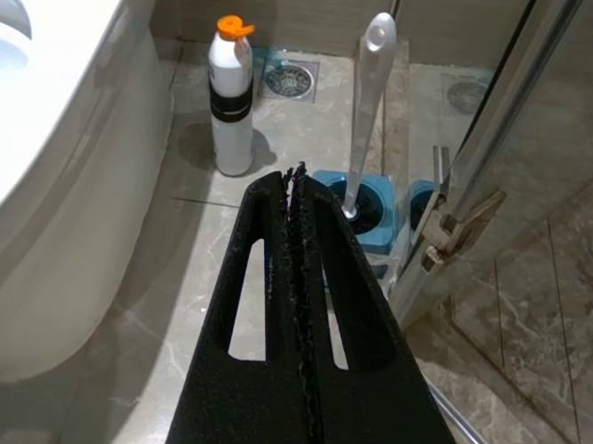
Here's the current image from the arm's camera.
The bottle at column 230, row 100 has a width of 61 millimeters.
